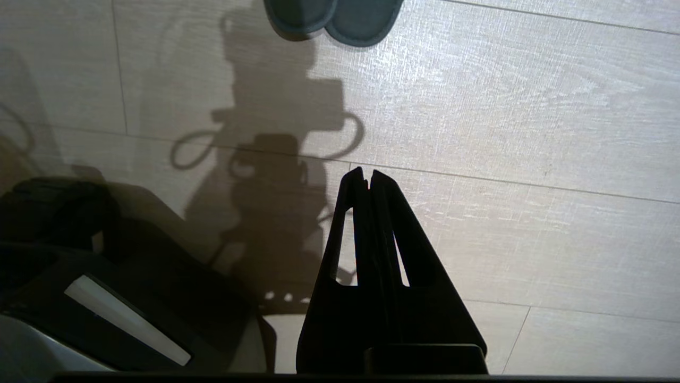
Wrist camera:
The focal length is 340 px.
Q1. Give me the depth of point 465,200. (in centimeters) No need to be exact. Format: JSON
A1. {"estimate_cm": 46}

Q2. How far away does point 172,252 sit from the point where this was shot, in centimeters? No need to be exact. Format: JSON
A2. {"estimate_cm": 49}

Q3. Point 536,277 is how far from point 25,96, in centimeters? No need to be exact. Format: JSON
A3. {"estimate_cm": 72}

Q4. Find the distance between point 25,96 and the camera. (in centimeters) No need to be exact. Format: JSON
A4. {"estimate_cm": 41}

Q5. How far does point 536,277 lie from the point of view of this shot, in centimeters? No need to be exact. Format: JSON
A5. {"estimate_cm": 51}

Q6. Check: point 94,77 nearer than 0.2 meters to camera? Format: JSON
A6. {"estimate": false}

